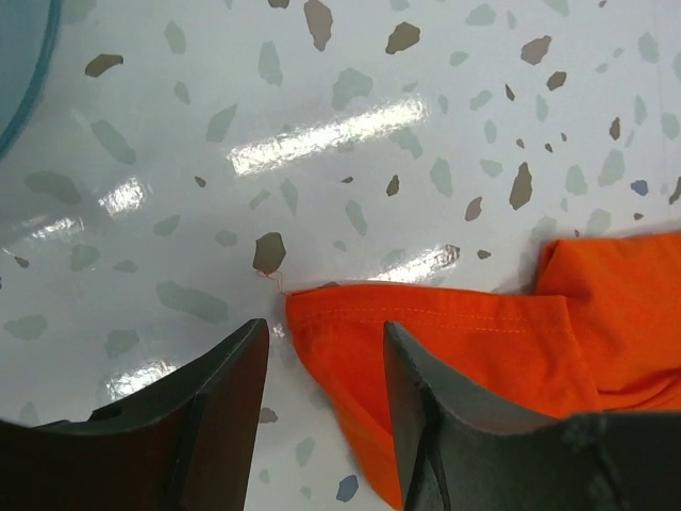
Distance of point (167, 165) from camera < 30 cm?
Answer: Yes
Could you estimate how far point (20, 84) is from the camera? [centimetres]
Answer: 14.6
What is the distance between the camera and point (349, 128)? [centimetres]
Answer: 18.8
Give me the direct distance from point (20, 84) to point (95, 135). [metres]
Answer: 0.027
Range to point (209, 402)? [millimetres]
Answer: 81
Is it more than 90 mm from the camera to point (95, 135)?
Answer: Yes
